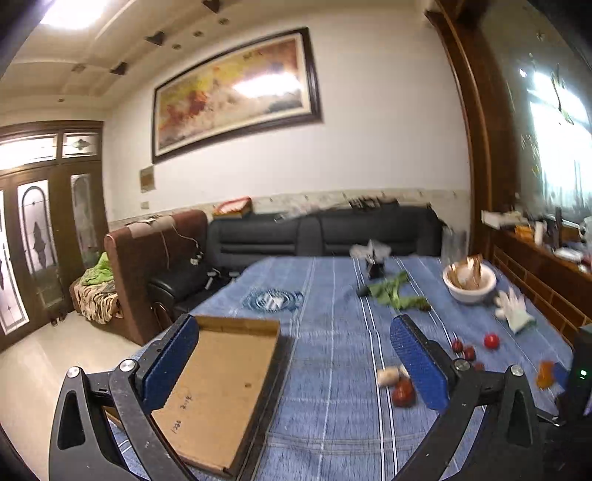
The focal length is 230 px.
1. The sofa @ [333, 233] or the flat cardboard tray @ [218, 392], which one's closer? Answer in JSON.
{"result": "flat cardboard tray"}
2. The surface at [382, 67] or the surface at [173, 368], which one's closer? Answer in JSON.
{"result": "surface at [173, 368]"}
3. The surface at [162, 240] or the surface at [319, 398], which one's closer? Answer in JSON.
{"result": "surface at [319, 398]"}
4. The surface at [312, 271] or the surface at [312, 143], which one's closer? Answer in JSON.
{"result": "surface at [312, 271]"}
5. At what distance from the camera does the surface at [310, 289] appear (cm)? A rough figure will do. Answer in JSON.
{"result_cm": 63}
6. Estimate the true distance between the sofa @ [333, 233] and the surface at [162, 240]. Measure in cm. A rough figure will do. Answer in JSON.
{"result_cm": 125}
7. Please compute the straight-line distance between the flat cardboard tray @ [218, 392] and the surface at [312, 271]. Measure in cm. A rough figure will do. Answer in JSON.
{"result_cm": 52}
